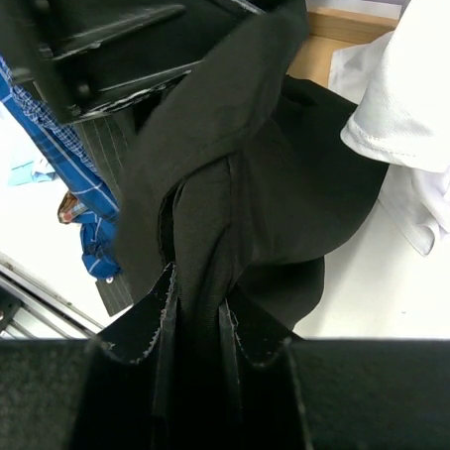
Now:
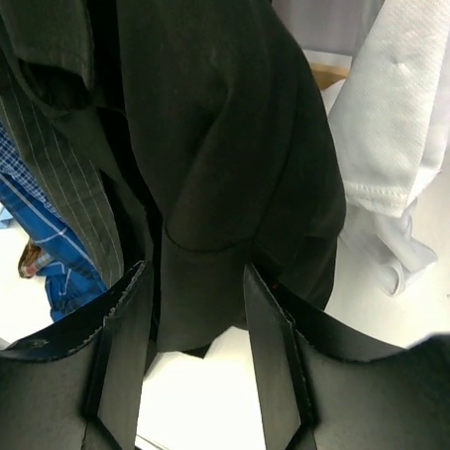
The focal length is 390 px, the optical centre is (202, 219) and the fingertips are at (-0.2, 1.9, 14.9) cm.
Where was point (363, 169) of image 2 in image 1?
[404, 125]
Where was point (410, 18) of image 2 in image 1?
out of view
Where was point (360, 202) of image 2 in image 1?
[400, 159]
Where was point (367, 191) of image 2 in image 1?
[405, 146]
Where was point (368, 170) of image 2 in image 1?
[410, 126]
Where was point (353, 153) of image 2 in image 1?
[395, 109]
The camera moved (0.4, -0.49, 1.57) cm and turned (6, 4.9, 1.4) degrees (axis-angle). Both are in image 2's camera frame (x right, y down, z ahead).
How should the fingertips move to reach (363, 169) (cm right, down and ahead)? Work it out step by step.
In image 1: (404, 125)
Lens distortion: small
With the camera's turn undone = (404, 125) rotated by (-6, -4.9, -1.4) degrees = (358, 166)
Disparity in x = 358 - 363 = -5 px, too small to triangulate
Depth by eye ~ 22.6 cm
Right of the camera = (x - centre x) * depth / focal length = (363 - 202) * 22.6 / 390 = 9.3 cm
Down from the camera = (y - centre y) * depth / focal length = (169 - 219) * 22.6 / 390 = -2.9 cm
From the fingertips = (right, down, depth) - fingertips = (9.3, -2.9, 22.6) - (-0.2, 1.9, 14.9) = (9.5, -4.8, 7.7) cm
If I closed now, would that point be between the fingertips? no
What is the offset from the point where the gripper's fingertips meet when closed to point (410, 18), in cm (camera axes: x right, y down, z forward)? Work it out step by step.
In image 1: out of view, so can't triangulate
Depth by eye ~ 17.3 cm
Right of the camera ~ 9.4 cm
Down from the camera ~ -9.1 cm
From the fingertips = (right, down, depth) - fingertips = (9.4, -9.1, 17.3) - (-0.2, 1.9, 14.9) = (9.6, -11.0, 2.4) cm
If I closed now, would that point be between the fingertips? no
